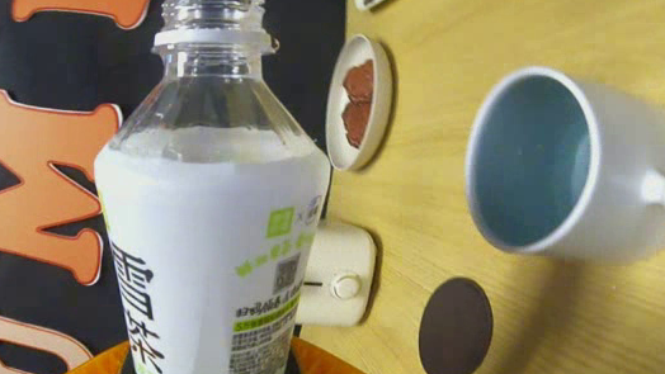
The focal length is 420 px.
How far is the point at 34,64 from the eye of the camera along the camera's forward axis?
59.3cm

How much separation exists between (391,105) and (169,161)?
49.3 centimetres

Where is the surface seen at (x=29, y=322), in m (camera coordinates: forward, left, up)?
(0.602, 0.552, -0.316)

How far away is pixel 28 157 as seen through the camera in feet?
1.926

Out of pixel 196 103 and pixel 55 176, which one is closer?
pixel 196 103

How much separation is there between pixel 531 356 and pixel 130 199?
30.6 centimetres

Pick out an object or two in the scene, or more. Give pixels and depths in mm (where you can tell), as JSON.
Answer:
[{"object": "cup", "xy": [561, 165]}, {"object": "uncapped bottle", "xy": [212, 231], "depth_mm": 80}, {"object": "dark round coaster", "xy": [454, 330], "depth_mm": 348}]

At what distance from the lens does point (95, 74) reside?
62.7cm

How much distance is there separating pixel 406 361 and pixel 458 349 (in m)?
0.079

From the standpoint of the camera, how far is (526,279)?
0.962ft

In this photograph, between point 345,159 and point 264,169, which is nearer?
point 264,169

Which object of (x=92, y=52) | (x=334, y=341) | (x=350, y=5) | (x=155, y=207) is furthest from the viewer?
(x=350, y=5)

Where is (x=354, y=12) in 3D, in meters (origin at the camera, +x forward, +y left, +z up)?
(0.697, -0.058, 0.358)

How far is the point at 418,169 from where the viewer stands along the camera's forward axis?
1.524 ft

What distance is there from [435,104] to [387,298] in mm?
250

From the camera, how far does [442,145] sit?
0.428 meters

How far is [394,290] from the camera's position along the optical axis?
45.3cm

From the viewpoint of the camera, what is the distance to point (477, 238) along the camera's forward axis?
1.169 ft
